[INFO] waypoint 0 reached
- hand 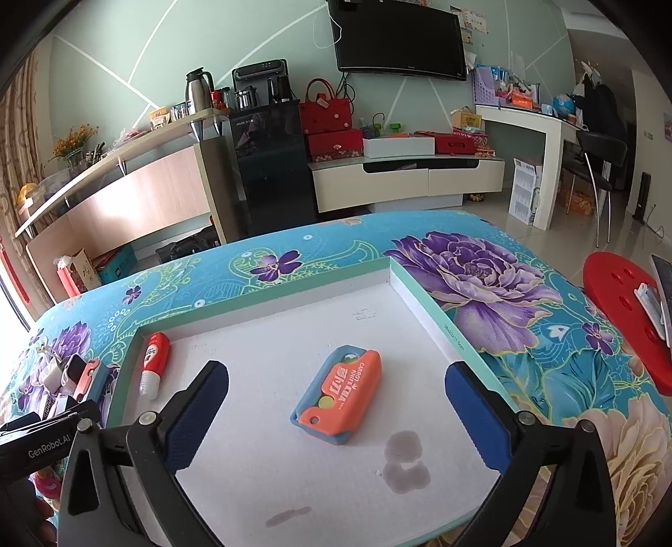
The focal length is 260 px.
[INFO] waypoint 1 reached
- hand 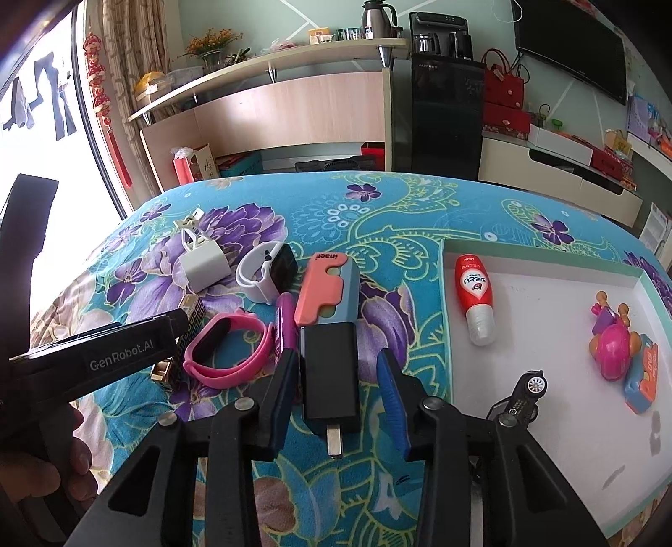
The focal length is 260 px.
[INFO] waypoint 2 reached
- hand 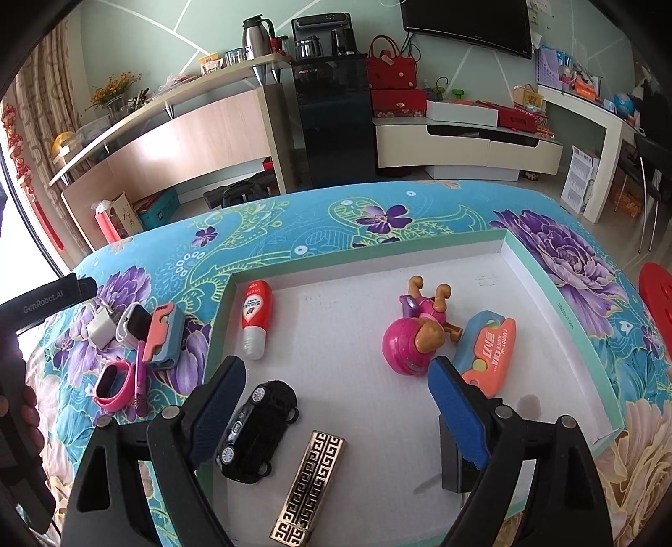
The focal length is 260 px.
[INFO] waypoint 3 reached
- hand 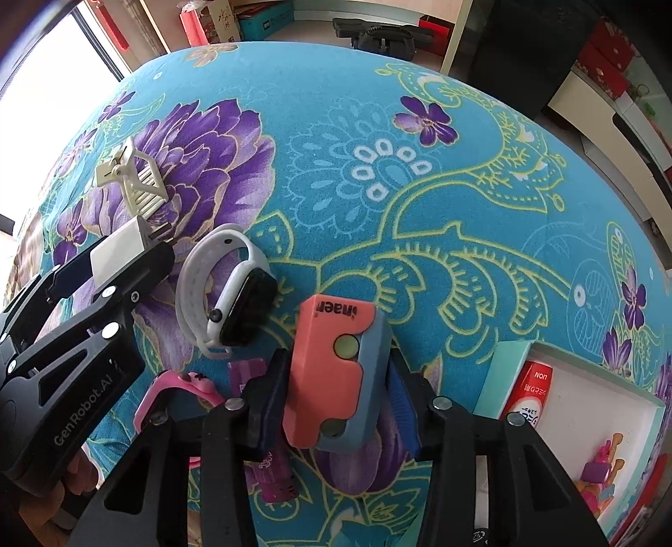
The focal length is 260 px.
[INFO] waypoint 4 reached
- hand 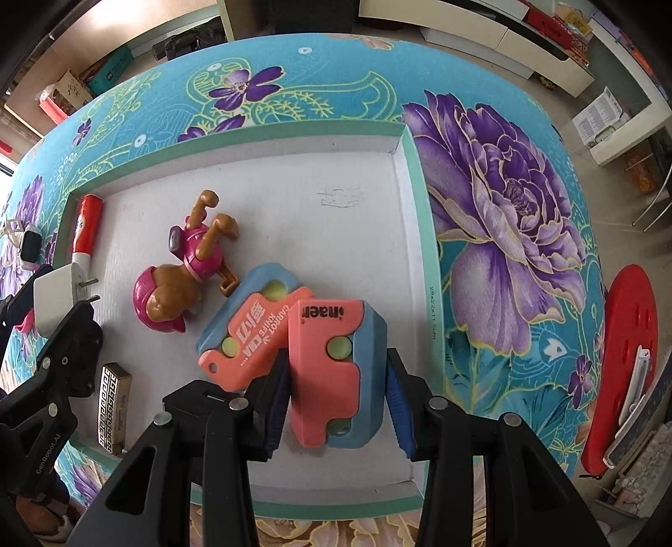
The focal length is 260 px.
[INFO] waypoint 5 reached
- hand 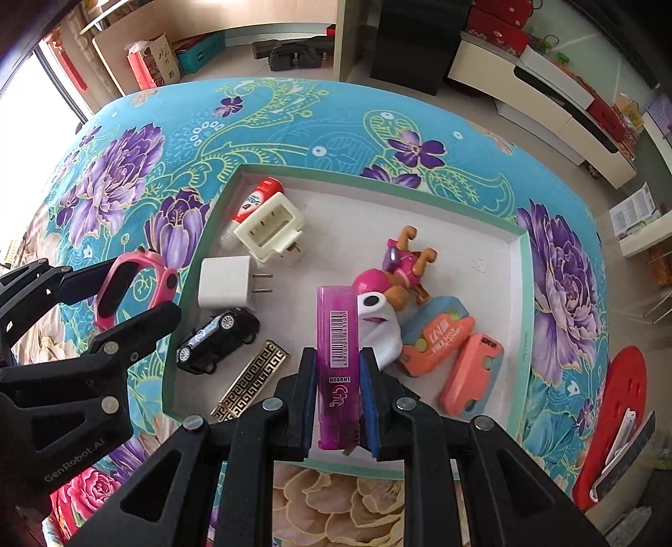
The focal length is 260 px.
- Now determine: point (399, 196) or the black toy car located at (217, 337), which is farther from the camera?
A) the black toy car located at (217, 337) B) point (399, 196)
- B
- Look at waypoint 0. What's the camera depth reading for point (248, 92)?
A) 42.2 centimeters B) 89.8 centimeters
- B
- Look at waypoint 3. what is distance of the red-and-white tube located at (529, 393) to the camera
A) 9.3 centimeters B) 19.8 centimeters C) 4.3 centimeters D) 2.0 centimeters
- A
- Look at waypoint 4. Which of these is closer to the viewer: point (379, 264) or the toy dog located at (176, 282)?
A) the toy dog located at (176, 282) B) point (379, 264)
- A
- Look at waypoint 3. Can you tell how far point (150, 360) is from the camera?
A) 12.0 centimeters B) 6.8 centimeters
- A
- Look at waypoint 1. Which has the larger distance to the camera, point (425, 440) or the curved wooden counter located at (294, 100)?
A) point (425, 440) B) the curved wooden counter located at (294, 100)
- B
